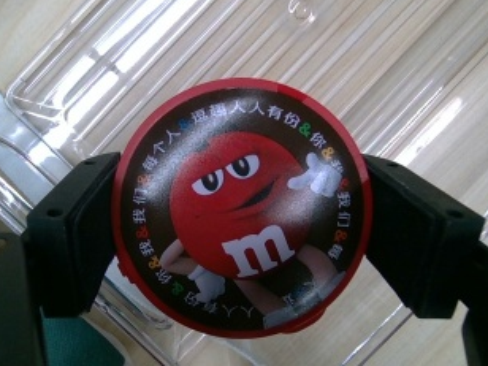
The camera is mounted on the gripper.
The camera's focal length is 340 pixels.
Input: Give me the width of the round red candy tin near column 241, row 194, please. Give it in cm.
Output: 5.6 centimeters
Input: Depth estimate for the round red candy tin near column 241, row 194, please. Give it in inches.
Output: 2.8 inches
